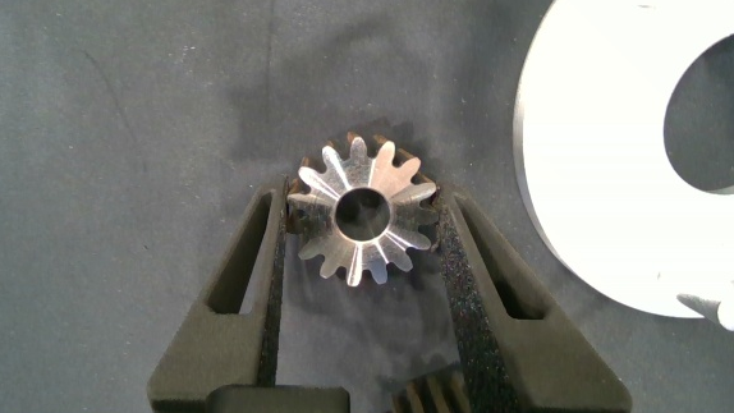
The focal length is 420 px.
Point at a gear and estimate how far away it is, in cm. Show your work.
Location: (363, 211)
Edges: (357, 284), (364, 141)
Apparent size = sqrt((364 - 357)^2 + (284 - 141)^2) = 143 px
True size ≈ 4.3 cm
Distance from the camera = focal length * true size / apparent size = 420 * 4.3 / 143 = 12.6 cm
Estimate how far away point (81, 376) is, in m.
0.150
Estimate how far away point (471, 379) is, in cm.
8.8
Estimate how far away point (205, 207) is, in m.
0.135
